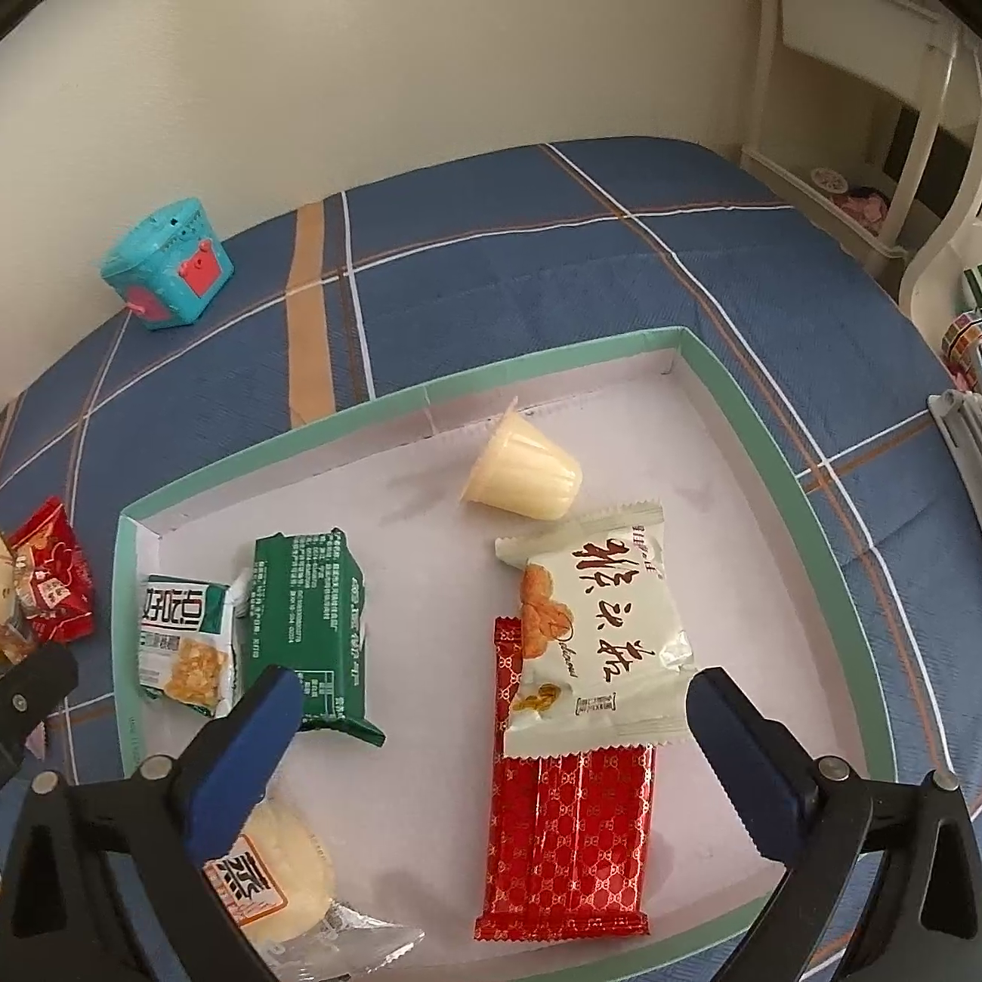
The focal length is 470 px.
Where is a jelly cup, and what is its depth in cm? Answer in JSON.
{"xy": [523, 477], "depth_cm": 16.0}
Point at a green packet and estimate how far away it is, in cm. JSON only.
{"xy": [313, 605], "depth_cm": 15.1}
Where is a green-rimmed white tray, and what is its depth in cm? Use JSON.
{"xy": [745, 446], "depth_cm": 17.0}
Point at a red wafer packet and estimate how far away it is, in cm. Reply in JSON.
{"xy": [568, 832], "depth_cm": 12.7}
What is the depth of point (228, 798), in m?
0.063
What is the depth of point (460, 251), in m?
0.256
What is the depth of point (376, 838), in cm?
14.1
